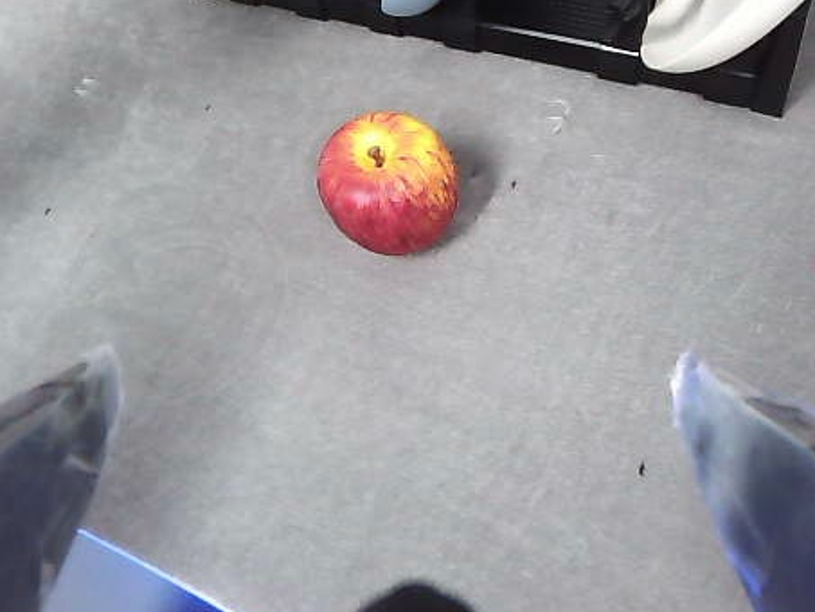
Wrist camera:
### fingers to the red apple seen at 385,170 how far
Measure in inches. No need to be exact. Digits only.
11

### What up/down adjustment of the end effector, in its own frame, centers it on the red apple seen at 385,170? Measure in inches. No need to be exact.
down: 2

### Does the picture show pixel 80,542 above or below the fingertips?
below

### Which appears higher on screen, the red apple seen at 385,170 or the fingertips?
the red apple seen at 385,170

